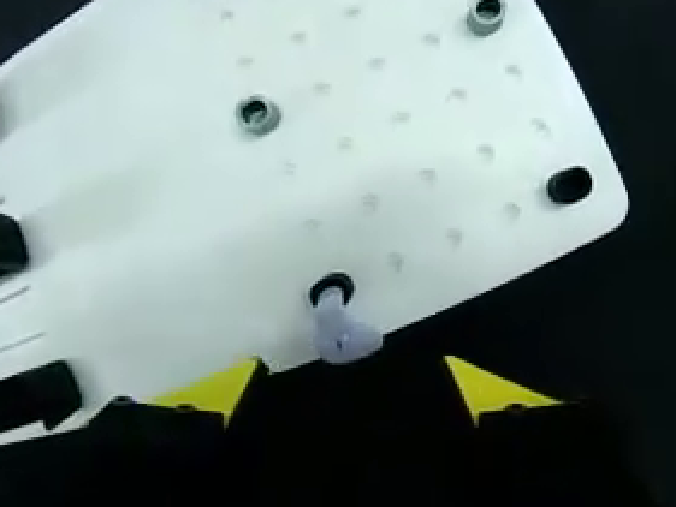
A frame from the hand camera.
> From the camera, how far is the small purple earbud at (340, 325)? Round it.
14 cm
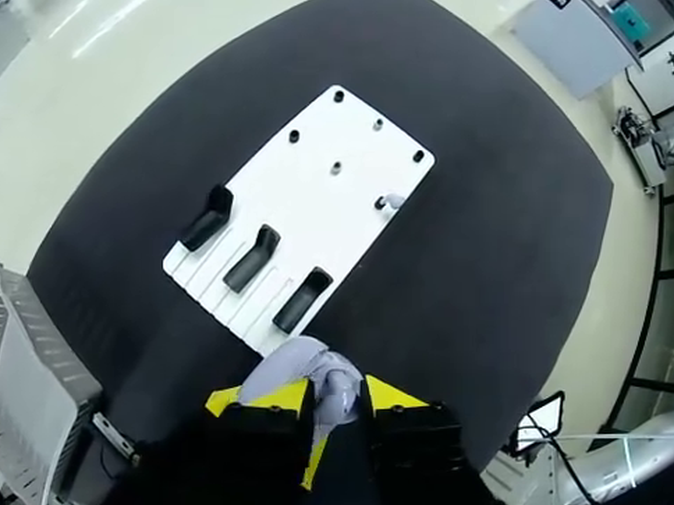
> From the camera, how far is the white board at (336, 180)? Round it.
31 cm
